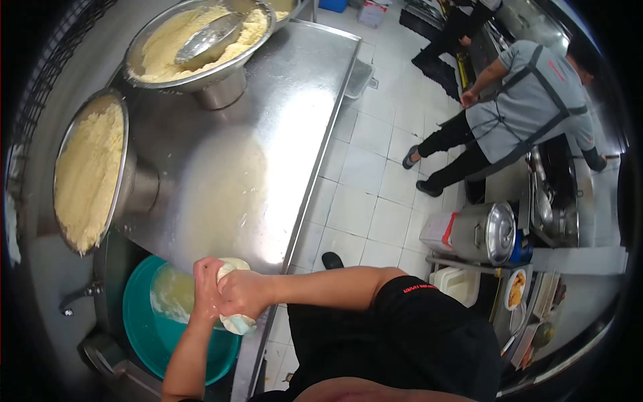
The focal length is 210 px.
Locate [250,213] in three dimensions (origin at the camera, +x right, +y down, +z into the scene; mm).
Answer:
(-157, 28, 447)

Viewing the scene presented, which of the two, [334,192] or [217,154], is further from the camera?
[334,192]

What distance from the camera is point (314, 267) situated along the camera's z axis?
1283mm

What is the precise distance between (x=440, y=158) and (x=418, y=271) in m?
0.976

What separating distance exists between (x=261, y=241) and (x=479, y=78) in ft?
3.988

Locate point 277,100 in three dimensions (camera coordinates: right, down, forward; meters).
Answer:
(-0.113, -0.265, 0.492)

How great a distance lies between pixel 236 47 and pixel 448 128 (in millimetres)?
1184

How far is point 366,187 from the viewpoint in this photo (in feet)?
4.656

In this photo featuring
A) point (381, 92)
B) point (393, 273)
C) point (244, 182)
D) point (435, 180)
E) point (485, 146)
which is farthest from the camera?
point (381, 92)

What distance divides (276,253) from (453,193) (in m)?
1.731

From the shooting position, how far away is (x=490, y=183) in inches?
42.19

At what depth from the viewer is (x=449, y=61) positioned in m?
1.739

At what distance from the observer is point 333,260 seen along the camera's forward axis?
4.256 feet

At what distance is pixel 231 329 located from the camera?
0.951 ft

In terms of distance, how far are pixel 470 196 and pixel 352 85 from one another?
142.5cm

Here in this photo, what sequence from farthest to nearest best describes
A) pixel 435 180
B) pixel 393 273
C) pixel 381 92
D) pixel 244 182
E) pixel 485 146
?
pixel 381 92 → pixel 435 180 → pixel 485 146 → pixel 244 182 → pixel 393 273

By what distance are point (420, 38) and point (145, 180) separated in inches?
118.68

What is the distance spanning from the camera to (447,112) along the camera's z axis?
5.565 feet

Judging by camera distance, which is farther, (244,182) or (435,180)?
(435,180)

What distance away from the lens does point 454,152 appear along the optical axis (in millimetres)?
1631

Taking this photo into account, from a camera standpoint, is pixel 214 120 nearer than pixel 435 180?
Yes

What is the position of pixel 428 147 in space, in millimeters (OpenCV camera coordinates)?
(685, -332, 1138)

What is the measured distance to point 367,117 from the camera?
149.5 cm
